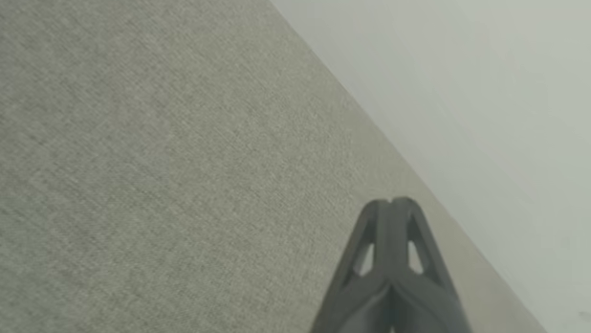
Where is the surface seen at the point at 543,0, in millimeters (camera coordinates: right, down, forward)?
(296, -204, 522)

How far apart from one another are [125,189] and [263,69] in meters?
0.155

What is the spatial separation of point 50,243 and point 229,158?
0.100m

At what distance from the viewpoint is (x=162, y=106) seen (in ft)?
0.819

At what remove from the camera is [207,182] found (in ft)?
0.804

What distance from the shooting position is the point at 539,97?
1.916ft

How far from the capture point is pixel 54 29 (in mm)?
229

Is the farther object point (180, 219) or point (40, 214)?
point (180, 219)

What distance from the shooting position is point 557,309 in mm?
783

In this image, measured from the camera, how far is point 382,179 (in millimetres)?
396

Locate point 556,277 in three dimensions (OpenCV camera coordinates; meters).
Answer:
(0.450, 0.195, 0.741)

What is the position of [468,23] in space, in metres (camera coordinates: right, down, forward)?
(0.213, -0.181, 0.562)

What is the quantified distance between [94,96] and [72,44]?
0.026 metres

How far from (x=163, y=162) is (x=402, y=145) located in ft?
1.626

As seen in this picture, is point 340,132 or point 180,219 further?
point 340,132

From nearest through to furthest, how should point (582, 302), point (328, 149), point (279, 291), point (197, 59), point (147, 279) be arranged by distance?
point (147, 279) → point (279, 291) → point (197, 59) → point (328, 149) → point (582, 302)

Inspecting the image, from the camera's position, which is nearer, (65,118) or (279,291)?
(65,118)

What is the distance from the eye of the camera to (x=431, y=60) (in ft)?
1.968

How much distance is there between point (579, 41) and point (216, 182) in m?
0.512

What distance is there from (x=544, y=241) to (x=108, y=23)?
0.700 m

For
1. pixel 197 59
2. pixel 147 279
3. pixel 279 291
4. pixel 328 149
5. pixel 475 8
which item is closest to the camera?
pixel 147 279

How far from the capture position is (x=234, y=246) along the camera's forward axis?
0.236 meters

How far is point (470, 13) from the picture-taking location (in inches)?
21.85
